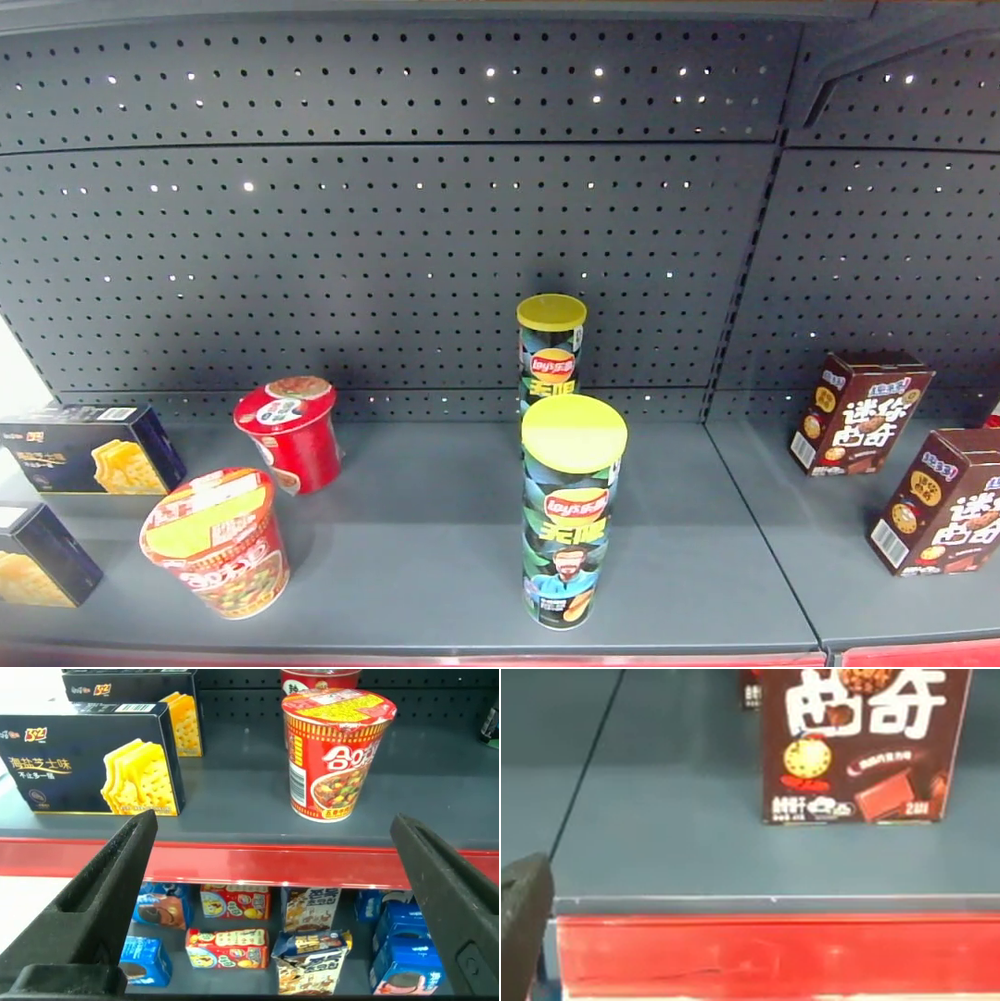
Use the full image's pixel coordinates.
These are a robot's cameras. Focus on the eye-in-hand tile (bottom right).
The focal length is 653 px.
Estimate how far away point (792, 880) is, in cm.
29.6
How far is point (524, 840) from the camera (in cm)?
32.4
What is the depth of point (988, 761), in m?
0.377
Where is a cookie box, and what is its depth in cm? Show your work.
Pixel: (863, 677)
Endpoints: (762, 681), (969, 681)
Span in the image = 969 - 762 = 207 px
Actual span ≈ 8.9 cm
Depth = focal length * actual span / span in the image = 653 * 8.9 / 207 = 28.1 cm
